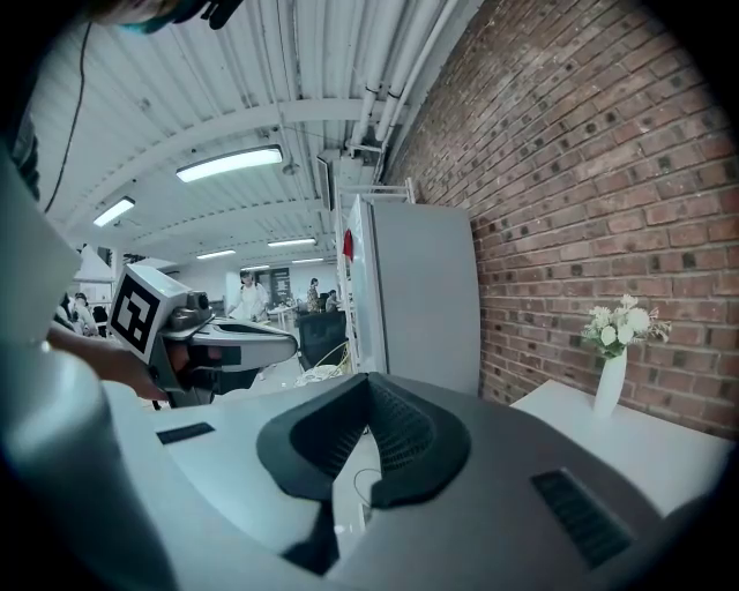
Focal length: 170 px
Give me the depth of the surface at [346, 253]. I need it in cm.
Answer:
89 cm
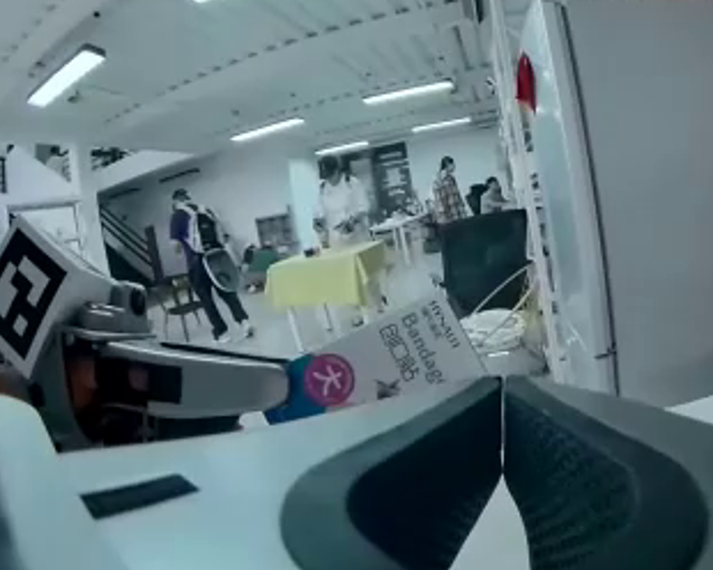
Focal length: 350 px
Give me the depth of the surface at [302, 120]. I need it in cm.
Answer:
470 cm
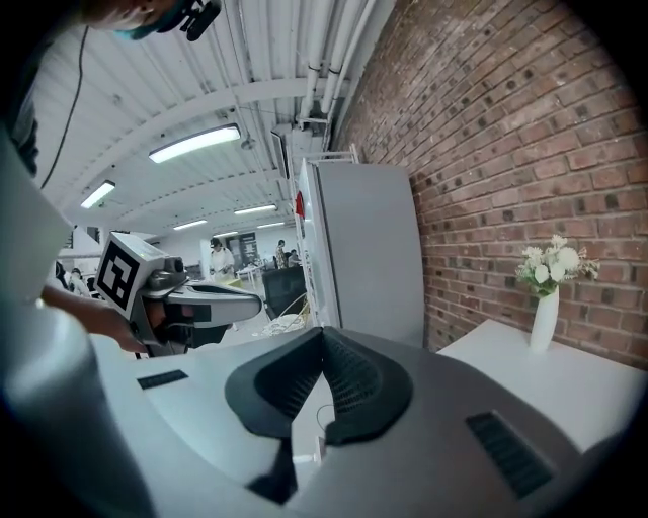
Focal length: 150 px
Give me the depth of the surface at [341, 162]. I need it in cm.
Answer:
129 cm
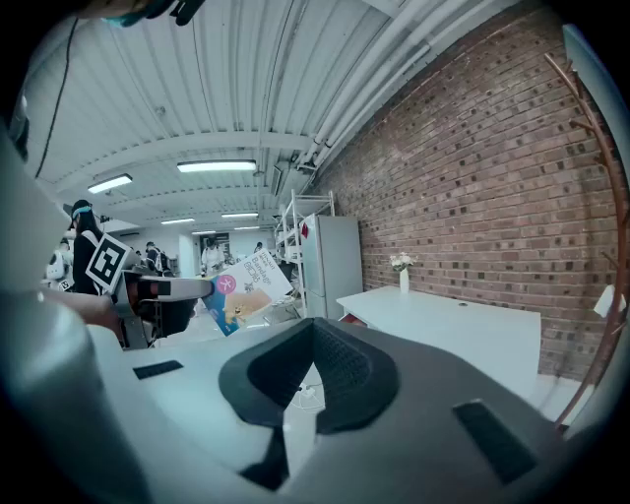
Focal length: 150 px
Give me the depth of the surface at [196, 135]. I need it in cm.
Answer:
148 cm
